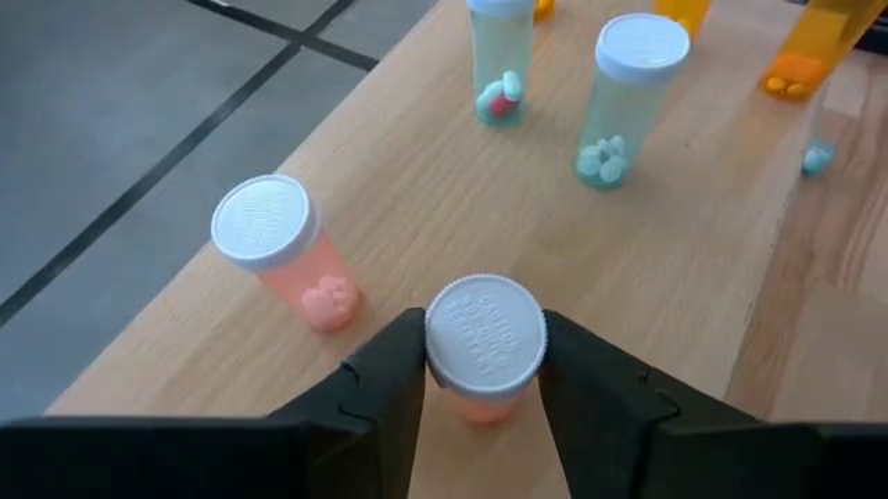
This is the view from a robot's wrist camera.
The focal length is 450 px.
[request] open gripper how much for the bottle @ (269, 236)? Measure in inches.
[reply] The bottle @ (269, 236) is approximately 0.9 in in width.
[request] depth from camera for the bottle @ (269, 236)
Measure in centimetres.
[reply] The bottle @ (269, 236) appears at a camera distance of 11.2 cm.
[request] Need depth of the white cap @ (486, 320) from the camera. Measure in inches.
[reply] The camera sees the white cap @ (486, 320) at a depth of 3.8 in.
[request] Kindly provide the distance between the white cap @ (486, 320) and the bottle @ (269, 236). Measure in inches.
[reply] The real-world distance between the white cap @ (486, 320) and the bottle @ (269, 236) is approximately 2.3 in.
